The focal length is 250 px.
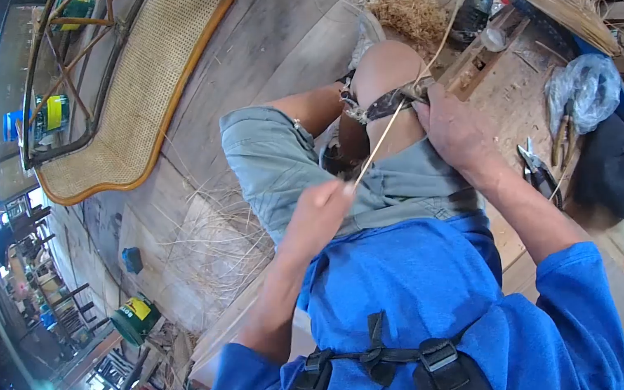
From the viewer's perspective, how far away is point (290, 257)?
0.298 m

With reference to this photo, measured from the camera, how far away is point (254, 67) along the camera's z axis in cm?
72.3

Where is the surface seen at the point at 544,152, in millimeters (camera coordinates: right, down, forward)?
(478, -85, 352)

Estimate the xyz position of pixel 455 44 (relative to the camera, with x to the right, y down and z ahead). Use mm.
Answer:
(402, -434, 546)

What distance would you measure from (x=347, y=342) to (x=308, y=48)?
0.749m

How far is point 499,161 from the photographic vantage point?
0.242m

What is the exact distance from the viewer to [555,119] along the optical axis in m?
0.309

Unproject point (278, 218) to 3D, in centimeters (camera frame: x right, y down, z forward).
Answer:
(-5.5, 3.9, 41.9)

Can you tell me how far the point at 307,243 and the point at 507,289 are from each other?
50.5 cm

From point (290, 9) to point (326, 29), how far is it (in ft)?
0.469

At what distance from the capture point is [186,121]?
0.846 metres

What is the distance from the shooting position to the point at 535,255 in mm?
216

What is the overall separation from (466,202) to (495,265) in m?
0.116

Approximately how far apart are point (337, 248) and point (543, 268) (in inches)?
10.73

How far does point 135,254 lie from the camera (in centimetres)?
112.6

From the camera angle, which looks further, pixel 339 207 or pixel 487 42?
pixel 487 42

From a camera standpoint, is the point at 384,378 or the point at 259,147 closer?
the point at 384,378

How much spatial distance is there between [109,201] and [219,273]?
898 millimetres

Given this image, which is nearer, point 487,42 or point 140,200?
point 487,42

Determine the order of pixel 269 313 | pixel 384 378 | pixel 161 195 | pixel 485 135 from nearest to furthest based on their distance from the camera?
1. pixel 384 378
2. pixel 485 135
3. pixel 269 313
4. pixel 161 195

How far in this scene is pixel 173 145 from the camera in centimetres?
89.2

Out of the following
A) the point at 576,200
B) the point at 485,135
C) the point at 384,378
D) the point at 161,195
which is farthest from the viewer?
the point at 161,195

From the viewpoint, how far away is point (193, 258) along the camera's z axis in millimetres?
1061
